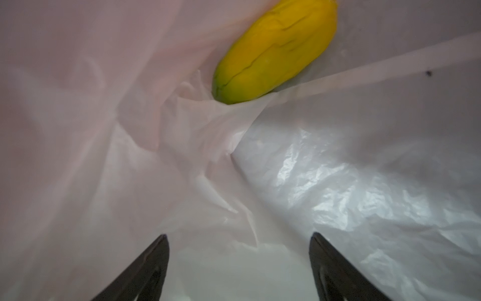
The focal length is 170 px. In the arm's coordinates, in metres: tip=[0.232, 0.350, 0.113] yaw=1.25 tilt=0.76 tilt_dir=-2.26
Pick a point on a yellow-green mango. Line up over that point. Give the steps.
Yellow-green mango: at (275, 49)
Where the gripper would land: (300, 184)
Offset right in the image ≈ -0.014 m
Offset up in the image ≈ 0.108 m
Image right, in the arm's axes = (cos(yaw), sin(yaw)) = (cos(1.25), sin(1.25)) = (0.315, 0.949)
Image up, in the arm's axes = (-sin(yaw), cos(yaw)) = (-0.949, 0.315)
Move = offset right · image right + offset up · image up = -0.014 · (0.315, 0.949) + 0.108 · (-0.949, 0.315) = (-0.107, 0.021) m
Goal = tip + move = (0.232, 0.350) + (-0.107, 0.021) = (0.125, 0.371) m
Length of the move = √((-0.107)² + 0.021²) = 0.109 m
Lined up to begin with (within 0.02 m)? 0.109 ≥ 0.02, so no
